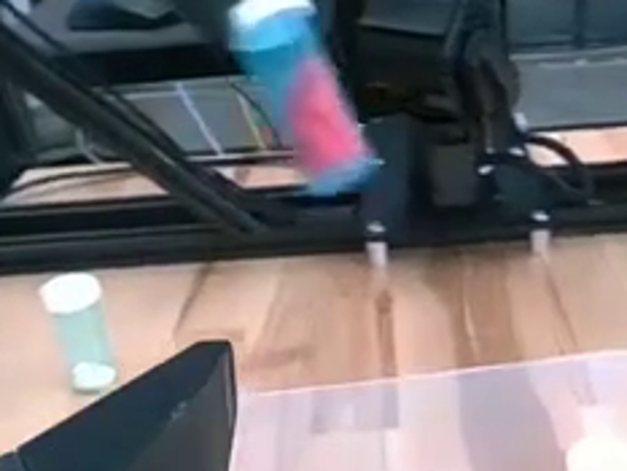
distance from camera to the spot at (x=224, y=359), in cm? 10.3 cm
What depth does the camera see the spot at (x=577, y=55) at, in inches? 133.8 in
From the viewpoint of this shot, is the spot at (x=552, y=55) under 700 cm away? Yes
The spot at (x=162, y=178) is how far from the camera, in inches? 22.5 in
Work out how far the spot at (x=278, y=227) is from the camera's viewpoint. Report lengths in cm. 57.5 cm
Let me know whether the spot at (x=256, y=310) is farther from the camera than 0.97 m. No
